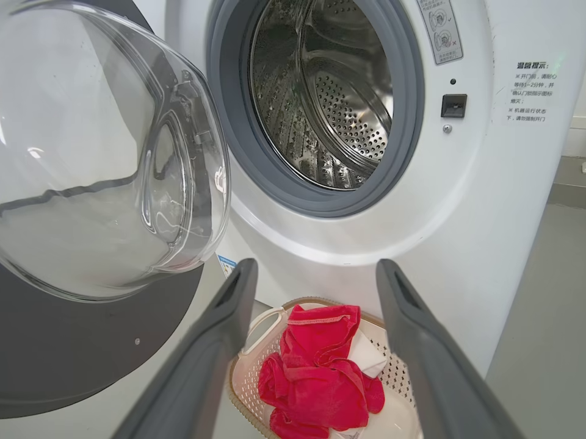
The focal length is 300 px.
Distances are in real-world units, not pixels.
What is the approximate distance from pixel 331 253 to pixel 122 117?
0.35 meters

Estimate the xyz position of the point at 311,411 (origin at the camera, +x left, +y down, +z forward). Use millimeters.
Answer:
(-27, 276, 427)

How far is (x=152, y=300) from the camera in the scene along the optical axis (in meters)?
0.38

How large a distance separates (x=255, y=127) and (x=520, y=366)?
0.65m

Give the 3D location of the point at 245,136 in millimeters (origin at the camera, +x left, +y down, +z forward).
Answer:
(83, -146, 531)

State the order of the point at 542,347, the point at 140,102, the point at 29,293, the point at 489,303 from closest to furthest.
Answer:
the point at 29,293 < the point at 140,102 < the point at 489,303 < the point at 542,347

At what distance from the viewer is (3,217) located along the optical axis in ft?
0.68

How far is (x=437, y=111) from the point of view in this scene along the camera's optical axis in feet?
1.00

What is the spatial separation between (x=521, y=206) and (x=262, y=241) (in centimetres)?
42.3

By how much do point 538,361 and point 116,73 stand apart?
30.22 inches

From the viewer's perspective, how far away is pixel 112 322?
32.0 centimetres

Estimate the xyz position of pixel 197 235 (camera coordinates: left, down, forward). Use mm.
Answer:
(106, 18, 340)

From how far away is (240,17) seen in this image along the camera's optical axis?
41.7cm

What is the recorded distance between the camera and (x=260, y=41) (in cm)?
49.0

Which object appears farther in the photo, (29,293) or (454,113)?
(454,113)

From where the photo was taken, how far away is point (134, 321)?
0.35 m

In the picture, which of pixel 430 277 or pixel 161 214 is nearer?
pixel 161 214

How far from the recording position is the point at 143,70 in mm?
294

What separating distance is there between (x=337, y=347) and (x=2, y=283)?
40.0 centimetres

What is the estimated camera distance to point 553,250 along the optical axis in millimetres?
748

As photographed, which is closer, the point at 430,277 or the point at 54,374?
the point at 54,374

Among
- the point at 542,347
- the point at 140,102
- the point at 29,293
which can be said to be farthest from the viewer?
the point at 542,347

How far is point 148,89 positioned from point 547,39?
0.35 metres
